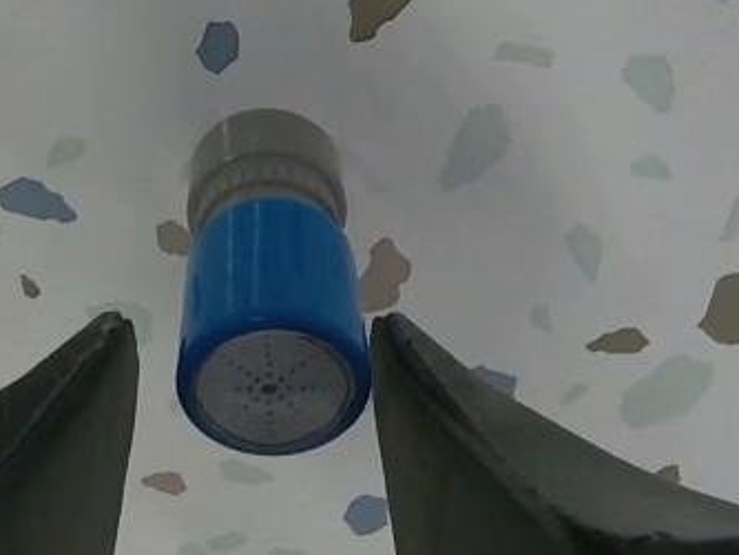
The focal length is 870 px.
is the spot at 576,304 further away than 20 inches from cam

No

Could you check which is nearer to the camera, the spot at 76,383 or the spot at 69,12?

The spot at 76,383

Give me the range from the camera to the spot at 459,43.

Around 6.2 inches

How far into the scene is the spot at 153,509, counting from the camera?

Around 8.8 inches

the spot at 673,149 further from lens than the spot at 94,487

Yes

